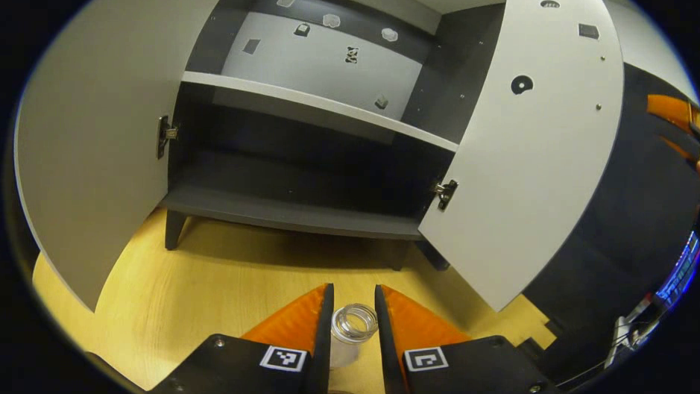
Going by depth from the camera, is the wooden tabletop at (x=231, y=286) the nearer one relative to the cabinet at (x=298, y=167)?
Yes
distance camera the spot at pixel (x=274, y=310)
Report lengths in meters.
Somewhere near 0.33 meters.
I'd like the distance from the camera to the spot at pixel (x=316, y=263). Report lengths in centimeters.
It's roughly 46 centimeters from the lens.
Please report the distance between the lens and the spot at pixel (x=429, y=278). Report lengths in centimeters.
It's 52 centimeters away.
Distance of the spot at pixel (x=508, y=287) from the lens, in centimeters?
Maybe 26 centimeters.
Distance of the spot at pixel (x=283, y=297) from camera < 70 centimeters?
Yes
